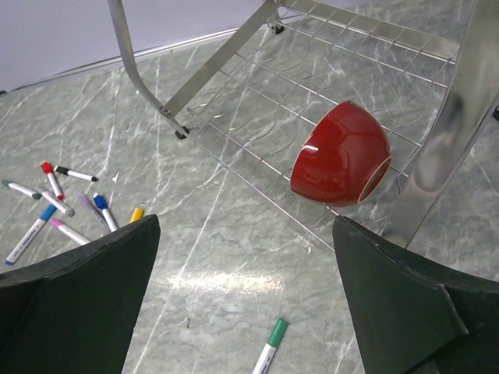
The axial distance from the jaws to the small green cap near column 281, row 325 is 0.8 inches.
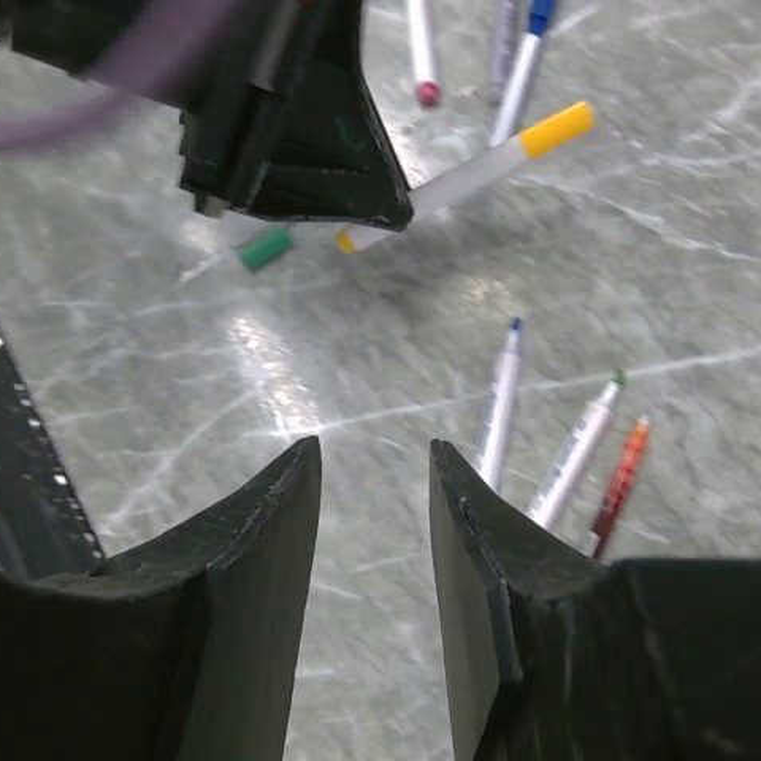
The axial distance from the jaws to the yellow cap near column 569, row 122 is 6.4 inches.
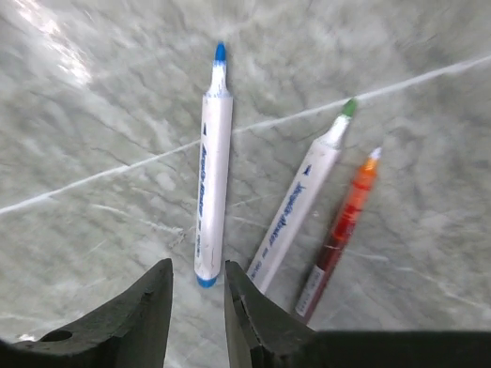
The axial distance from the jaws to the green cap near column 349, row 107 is 2.1 inches.
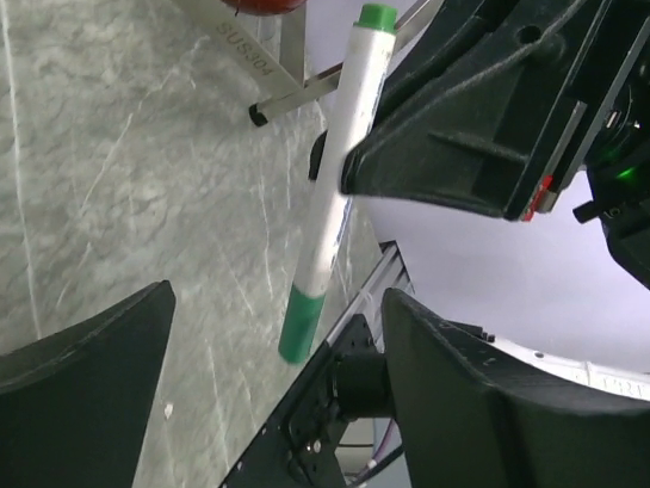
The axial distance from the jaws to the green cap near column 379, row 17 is 1.8 inches.
